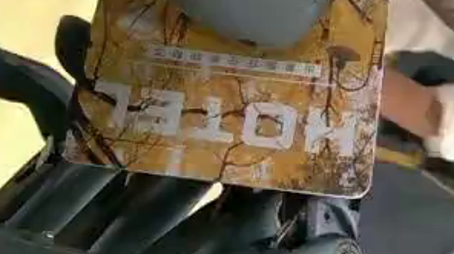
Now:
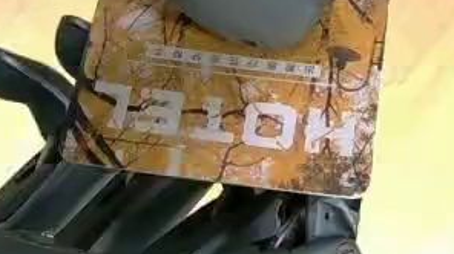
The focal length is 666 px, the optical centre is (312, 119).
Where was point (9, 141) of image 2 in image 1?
out of view
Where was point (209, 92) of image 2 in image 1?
moved
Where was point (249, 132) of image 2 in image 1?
moved
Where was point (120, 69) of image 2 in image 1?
moved
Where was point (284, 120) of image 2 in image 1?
moved
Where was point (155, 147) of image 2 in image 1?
moved
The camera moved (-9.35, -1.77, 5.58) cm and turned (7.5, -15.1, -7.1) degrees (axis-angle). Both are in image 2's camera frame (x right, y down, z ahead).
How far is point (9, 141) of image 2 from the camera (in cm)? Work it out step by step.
Match in image 1: out of view, so can't triangulate
Depth by eye ≈ 31.2 cm
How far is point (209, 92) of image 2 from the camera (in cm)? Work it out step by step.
Match in image 1: it moved, so can't triangulate
Depth by eye ≈ 11.8 cm
